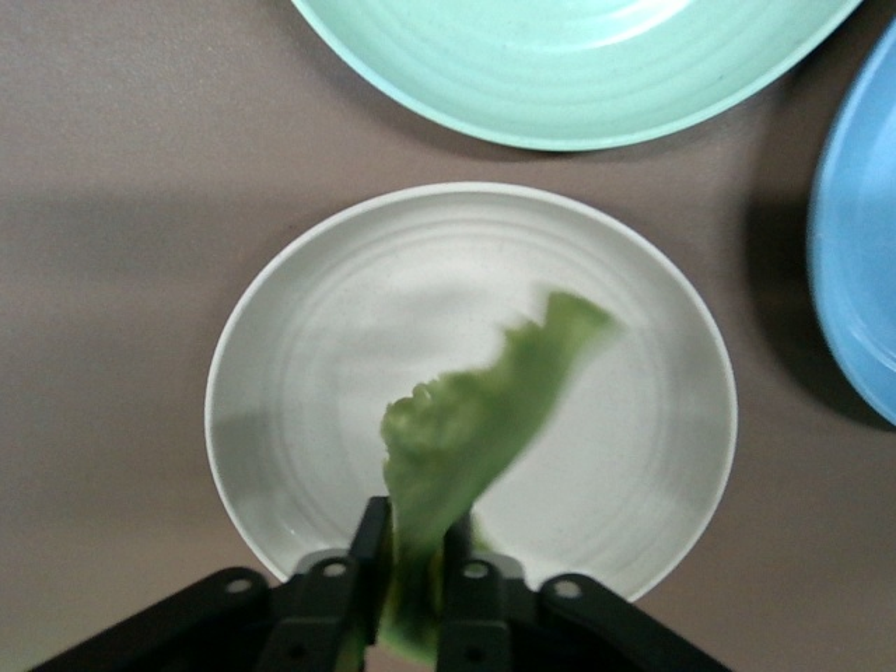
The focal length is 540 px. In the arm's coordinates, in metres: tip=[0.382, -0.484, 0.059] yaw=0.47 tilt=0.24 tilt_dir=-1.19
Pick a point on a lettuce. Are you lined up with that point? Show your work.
Lettuce: pixel (475, 420)
Where the gripper would land: (418, 547)
Error right in the picture ≈ 0.018 m
Error up in the picture ≈ 0.027 m
Picture right, in the arm's axes = (cos(yaw), sin(yaw)) = (cos(0.47), sin(0.47)) = (0.892, 0.453)
Picture up, in the arm's axes = (-sin(yaw), cos(yaw)) = (-0.453, 0.892)
Move = error right × picture right + error up × picture up = 0.018 × (0.892, 0.453) + 0.027 × (-0.453, 0.892) = (0.004, 0.032) m
Target = tip + move = (0.382, -0.484) + (0.004, 0.032) = (0.386, -0.452) m
Distance to move = √(0.004² + 0.032²) = 0.032 m
Lined up (within 0.02 m)? 0.032 ≥ 0.02, so no
